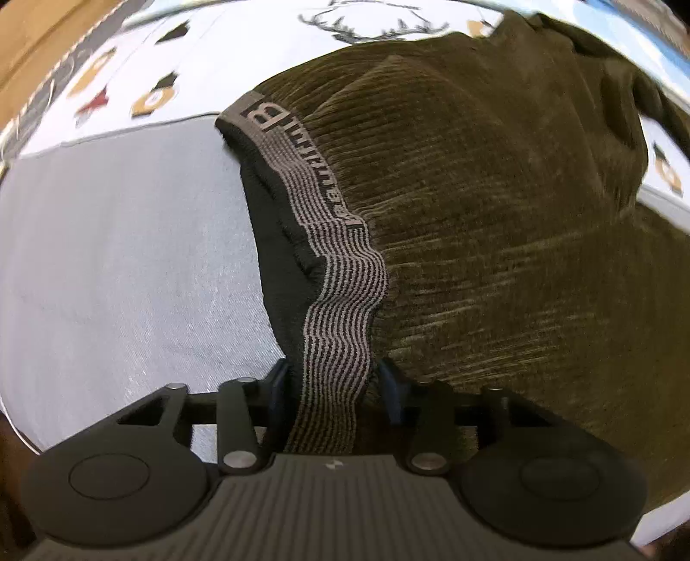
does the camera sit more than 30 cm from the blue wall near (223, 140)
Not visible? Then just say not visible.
not visible
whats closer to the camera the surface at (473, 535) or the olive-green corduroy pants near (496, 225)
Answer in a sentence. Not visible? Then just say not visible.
It's the surface at (473, 535).
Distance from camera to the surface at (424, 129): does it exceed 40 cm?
no
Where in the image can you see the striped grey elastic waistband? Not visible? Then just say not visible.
(341, 281)
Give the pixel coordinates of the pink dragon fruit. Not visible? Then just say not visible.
not visible
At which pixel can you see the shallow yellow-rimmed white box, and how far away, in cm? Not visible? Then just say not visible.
not visible
